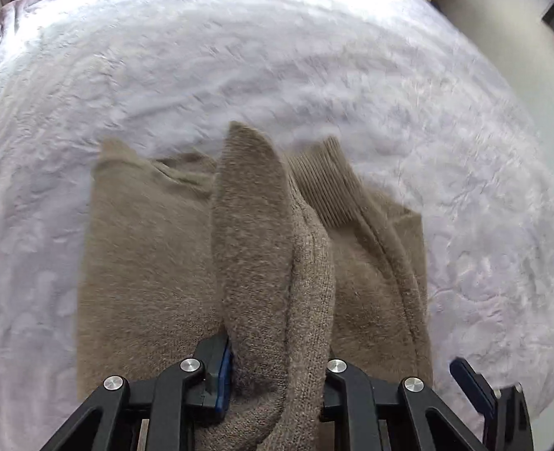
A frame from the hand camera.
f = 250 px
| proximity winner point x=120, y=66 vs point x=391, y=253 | Point x=391, y=253 |
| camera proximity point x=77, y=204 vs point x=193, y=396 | Point x=193, y=396 |
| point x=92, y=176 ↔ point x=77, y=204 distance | 33 millimeters |
